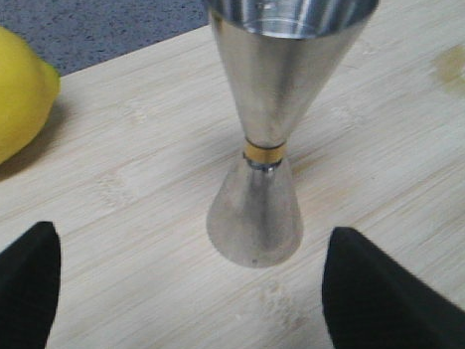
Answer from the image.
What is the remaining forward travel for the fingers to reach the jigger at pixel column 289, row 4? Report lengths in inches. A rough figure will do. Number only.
2
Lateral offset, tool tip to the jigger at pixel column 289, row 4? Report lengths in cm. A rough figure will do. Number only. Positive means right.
+3
